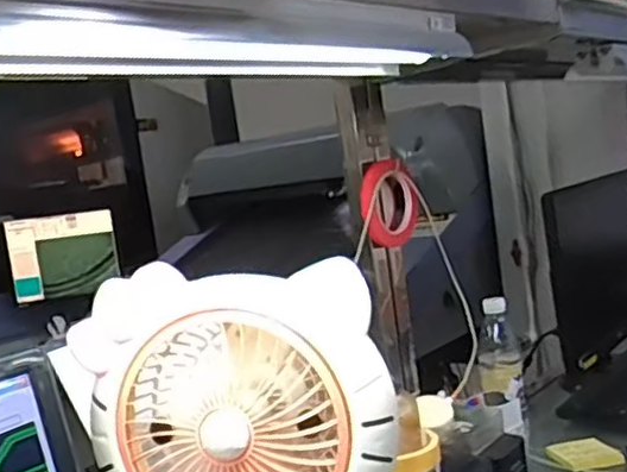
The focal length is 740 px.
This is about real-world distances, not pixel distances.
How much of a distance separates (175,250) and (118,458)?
203.8 centimetres

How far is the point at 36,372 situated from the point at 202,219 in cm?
206.7

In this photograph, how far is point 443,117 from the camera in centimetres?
189.8

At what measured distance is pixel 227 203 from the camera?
2.503m

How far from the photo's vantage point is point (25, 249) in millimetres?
2466

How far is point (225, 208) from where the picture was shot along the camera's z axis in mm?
2524

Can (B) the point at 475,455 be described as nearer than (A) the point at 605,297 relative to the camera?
Yes

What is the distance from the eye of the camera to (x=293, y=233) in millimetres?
2428

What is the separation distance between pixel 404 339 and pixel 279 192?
1.407m

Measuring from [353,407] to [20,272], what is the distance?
217.0 centimetres

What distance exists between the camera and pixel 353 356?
589 millimetres

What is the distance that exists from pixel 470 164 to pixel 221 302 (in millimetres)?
1389

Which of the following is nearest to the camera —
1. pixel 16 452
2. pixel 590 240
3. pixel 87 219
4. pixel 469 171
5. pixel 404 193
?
pixel 16 452

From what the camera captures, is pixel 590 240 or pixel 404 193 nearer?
pixel 404 193

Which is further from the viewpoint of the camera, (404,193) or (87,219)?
(87,219)

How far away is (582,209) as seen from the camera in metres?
1.238

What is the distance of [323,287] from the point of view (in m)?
0.601

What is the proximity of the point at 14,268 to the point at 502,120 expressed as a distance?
164.3 centimetres

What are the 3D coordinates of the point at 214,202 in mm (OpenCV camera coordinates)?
(-335, -112, 2523)

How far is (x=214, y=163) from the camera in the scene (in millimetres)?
2454

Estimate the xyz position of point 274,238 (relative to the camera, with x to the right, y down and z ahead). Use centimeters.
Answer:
(-12.9, 0.9, 247.8)

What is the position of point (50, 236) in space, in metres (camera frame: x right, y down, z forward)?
(-0.867, 0.001, 2.462)

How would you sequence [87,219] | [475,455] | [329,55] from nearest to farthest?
[329,55], [475,455], [87,219]
